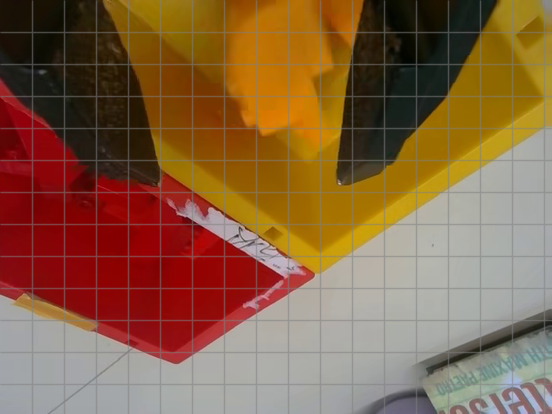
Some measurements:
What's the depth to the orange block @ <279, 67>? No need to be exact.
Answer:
approx. 0.12 m
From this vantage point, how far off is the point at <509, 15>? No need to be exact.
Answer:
approx. 0.09 m
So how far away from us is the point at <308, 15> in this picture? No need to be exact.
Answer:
approx. 0.11 m
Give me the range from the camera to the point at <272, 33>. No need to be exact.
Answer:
approx. 0.12 m
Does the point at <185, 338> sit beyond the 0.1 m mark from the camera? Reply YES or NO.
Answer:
YES
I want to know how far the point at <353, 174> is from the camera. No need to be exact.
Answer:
approx. 0.09 m
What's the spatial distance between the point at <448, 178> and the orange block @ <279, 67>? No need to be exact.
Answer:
approx. 0.07 m
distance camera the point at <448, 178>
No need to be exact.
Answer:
approx. 0.13 m
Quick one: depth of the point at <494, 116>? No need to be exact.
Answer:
approx. 0.12 m
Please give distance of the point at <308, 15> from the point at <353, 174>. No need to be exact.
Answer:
approx. 0.06 m
